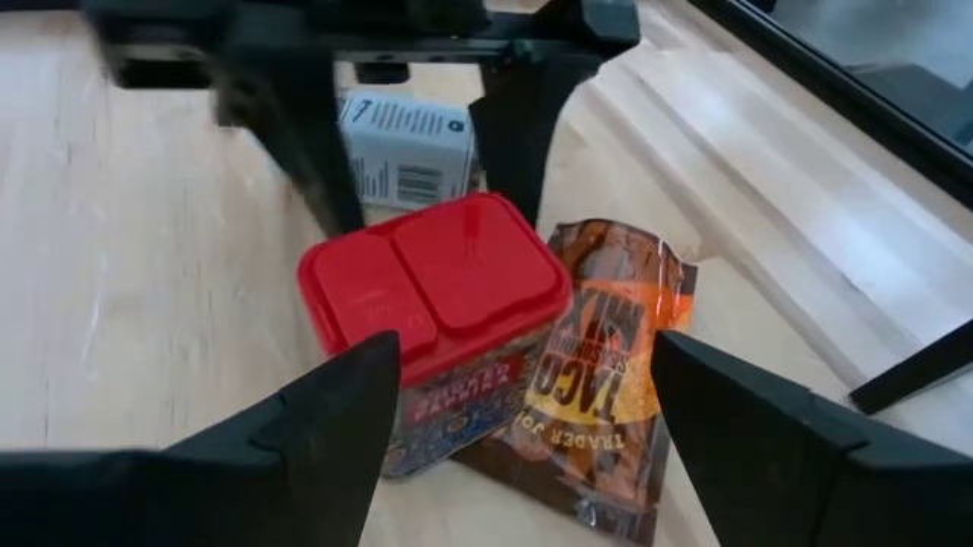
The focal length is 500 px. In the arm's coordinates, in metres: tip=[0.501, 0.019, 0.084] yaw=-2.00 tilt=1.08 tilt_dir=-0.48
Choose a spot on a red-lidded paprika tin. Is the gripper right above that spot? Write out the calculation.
Red-lidded paprika tin: pixel (447, 274)
Where the gripper would land: (491, 486)
Gap right in the picture ≈ -0.020 m
Gap up in the picture ≈ 0.027 m
Picture right, in the arm's axes = (cos(yaw), sin(yaw)) = (cos(-2.00), sin(-2.00)) = (-0.416, -0.909)
Picture up, in the arm's axes = (-sin(yaw), cos(yaw)) = (0.909, -0.416)
Move = gap right × picture right + gap up × picture up = -0.020 × (-0.416, -0.909) + 0.027 × (0.909, -0.416) = (0.033, 0.007) m
New position = tip + move = (0.501, 0.019) + (0.033, 0.007) = (0.534, 0.026) m
Length of the move = √(0.033² + 0.007²) = 0.034 m
Lined up (within 0.02 m)? 0.034 ≥ 0.02, so no
